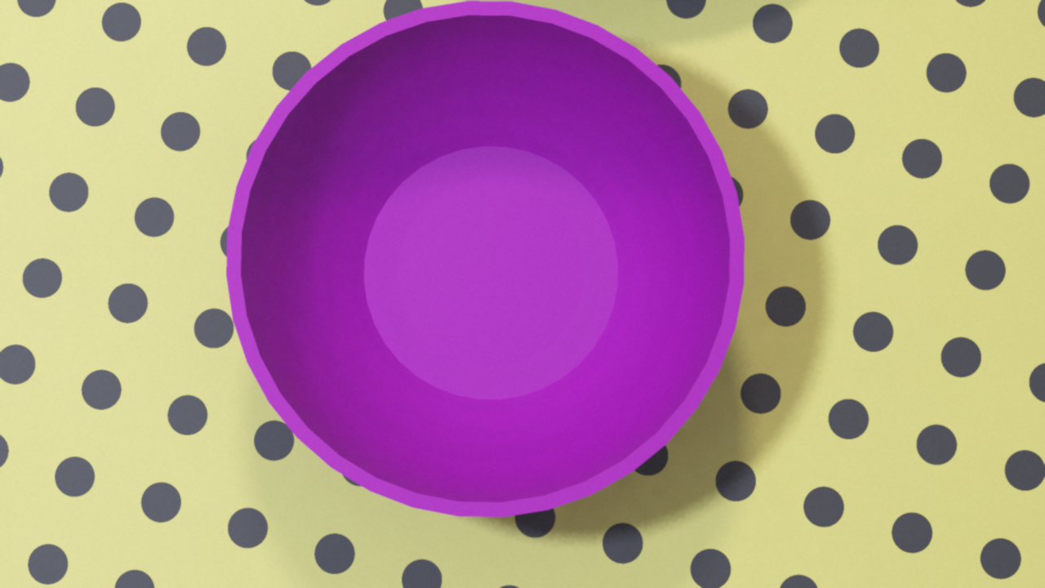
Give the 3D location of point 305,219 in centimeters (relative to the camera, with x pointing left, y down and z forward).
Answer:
(4.6, -1.6, 52.8)

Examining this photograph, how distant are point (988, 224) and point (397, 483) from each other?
144 mm

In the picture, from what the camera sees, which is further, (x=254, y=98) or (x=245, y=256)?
(x=254, y=98)

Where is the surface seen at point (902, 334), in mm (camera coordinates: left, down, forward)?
(-83, 9, 540)

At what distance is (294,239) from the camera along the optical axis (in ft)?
1.724

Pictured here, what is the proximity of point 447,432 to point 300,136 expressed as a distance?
7.1 cm

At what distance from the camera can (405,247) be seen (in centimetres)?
54.0

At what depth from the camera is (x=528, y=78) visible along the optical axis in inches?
20.79

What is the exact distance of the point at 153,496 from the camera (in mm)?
541

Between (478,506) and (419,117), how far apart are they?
90mm

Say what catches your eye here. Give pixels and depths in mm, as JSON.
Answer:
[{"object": "bowl", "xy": [485, 259], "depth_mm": 539}]

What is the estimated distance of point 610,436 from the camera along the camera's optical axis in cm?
51.6

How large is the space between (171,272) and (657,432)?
0.390 ft

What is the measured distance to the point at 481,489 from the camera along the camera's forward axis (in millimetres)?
509

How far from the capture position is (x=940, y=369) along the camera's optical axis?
1.768 feet

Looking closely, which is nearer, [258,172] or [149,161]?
[258,172]

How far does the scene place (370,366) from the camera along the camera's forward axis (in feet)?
1.749
